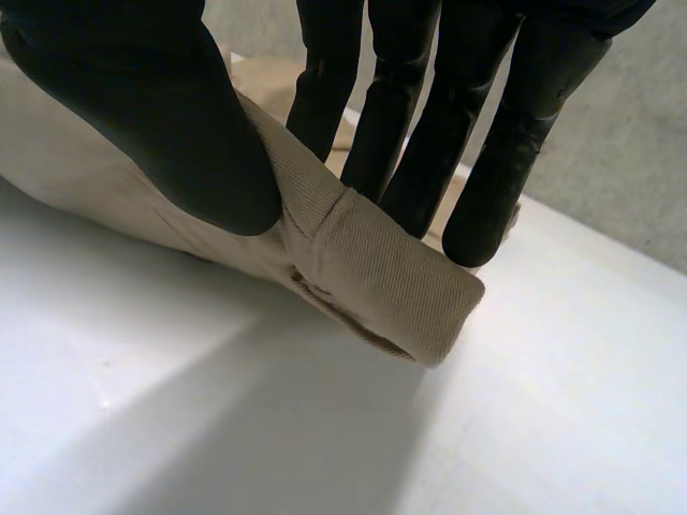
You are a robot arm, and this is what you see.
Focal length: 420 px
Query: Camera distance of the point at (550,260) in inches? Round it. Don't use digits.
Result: Eighteen inches
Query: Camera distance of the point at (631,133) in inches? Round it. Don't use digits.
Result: Twenty-two inches
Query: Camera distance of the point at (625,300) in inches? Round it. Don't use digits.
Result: Seventeen inches
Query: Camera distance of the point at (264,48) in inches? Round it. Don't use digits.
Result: Thirty inches
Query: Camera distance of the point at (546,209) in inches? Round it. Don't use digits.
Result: Twenty-four inches
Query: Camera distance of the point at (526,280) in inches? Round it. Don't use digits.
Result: Sixteen inches
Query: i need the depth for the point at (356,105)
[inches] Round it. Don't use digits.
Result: Twenty-eight inches
